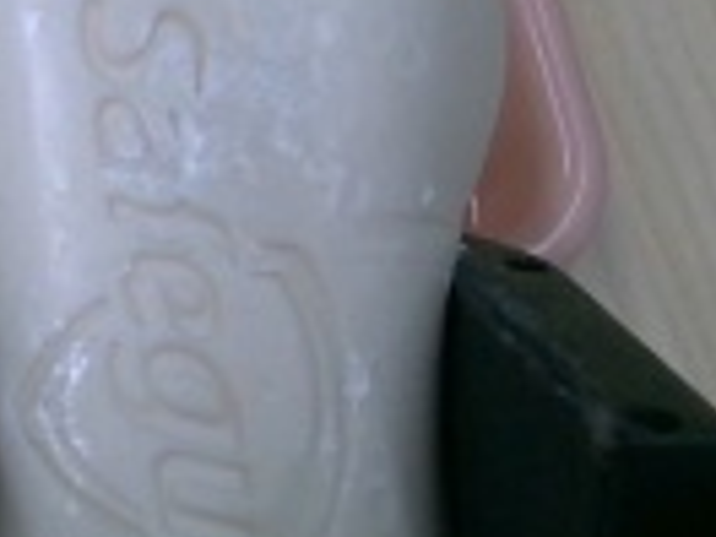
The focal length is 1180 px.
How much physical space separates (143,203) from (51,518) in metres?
0.019

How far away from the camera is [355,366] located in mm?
71

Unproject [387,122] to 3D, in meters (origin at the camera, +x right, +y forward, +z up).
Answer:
(0.001, 0.073, 0.009)

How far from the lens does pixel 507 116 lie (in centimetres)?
17.0

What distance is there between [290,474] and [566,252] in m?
0.098

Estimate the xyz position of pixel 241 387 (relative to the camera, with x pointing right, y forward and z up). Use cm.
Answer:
(-0.7, 6.8, -0.7)

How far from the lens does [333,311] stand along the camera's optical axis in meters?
0.071

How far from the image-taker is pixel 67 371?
0.066m

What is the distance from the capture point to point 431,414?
78 millimetres

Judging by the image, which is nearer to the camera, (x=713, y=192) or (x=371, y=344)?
(x=371, y=344)

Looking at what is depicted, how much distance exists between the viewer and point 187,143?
6.9cm

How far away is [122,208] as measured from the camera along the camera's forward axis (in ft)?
0.222

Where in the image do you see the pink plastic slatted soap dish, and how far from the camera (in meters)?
(550, 149), 0.165 meters

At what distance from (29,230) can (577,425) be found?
32mm

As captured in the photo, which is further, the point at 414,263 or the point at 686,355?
the point at 686,355

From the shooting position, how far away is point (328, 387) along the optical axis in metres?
0.070
